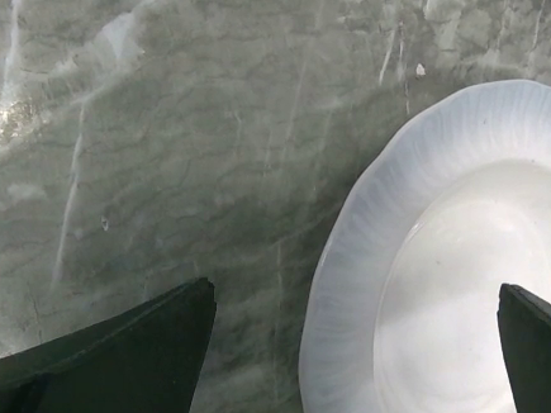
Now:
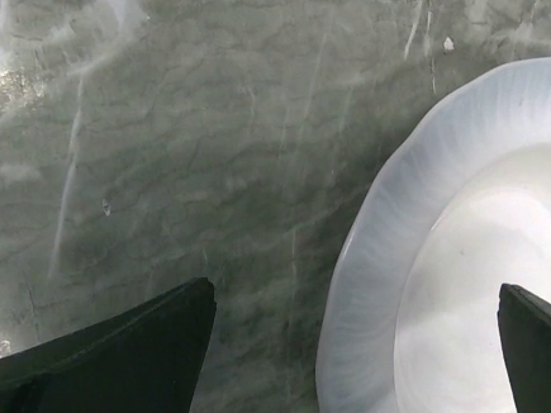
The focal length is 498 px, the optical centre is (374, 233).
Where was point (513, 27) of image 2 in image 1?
[481, 53]
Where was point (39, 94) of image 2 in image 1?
[45, 121]
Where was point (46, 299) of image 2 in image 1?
[48, 308]
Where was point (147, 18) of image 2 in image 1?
[142, 52]
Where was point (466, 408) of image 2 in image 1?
[448, 412]
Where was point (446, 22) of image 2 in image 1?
[417, 50]
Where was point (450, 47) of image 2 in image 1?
[422, 73]
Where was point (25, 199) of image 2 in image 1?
[31, 216]
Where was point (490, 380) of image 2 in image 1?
[471, 385]
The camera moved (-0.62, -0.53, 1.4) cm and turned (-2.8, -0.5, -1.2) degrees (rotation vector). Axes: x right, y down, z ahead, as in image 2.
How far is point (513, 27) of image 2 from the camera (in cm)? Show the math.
In image 1: (481, 53)
Lens distortion: small
With the camera's turn undone = (481, 53) rotated by (2.8, 0.5, 1.2) degrees = (492, 27)
Shift in x = 492 - 513 = -21 px
Pixels from centre = 492 - 374 = 118 px
Depth = (focal length × move right - pixels from centre × move ahead) / shift = (498 × (-0.62) - 118 × 1.4) / (-21) = (-308.76 - 165.2) / (-21) = -473.96 / (-21) = 22.6 cm
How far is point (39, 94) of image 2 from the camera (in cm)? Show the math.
In image 1: (45, 121)
Lens distortion: small
With the camera's turn undone = (45, 121) rotated by (2.8, 0.5, 1.2) degrees = (50, 89)
Shift in x = 50 - 39 = 11 px
Pixels from centre = 50 - 374 = -324 px
Depth = (focal length × move right - pixels from centre × move ahead) / shift = (498 × (-0.62) - (-324) × 1.4) / 11 = (-308.76 - (-453.6)) / 11 = 144.84 / 11 = 13.2 cm
